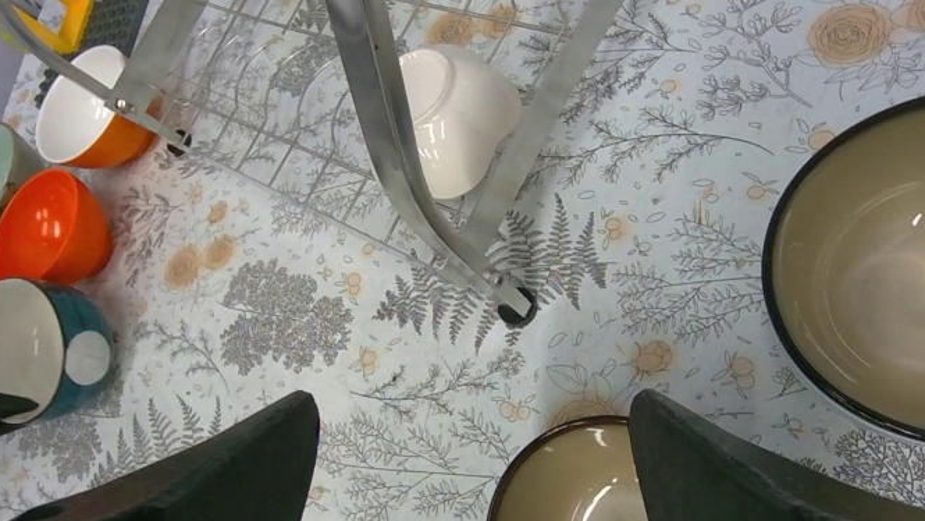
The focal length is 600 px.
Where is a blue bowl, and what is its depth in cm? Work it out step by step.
Location: (38, 340)
Opposite edges: (38, 282), (38, 418)
Size in pixels = 418 - 282 = 136 px
Actual size ≈ 10.5 cm
Distance = focal length × actual size / size in pixels = 600 × 10.5 / 136 = 46.3 cm
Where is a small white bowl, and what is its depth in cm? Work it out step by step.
Location: (463, 99)
Opposite edges: (453, 46), (481, 179)
Size in pixels = √((481 - 453)² + (179 - 46)²) = 136 px
Actual size ≈ 7.6 cm
Distance = focal length × actual size / size in pixels = 600 × 7.6 / 136 = 33.5 cm
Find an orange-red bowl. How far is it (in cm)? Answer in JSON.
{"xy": [50, 245], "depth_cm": 53.7}
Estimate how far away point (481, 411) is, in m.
0.359
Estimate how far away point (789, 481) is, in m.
0.087
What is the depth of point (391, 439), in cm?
37.8
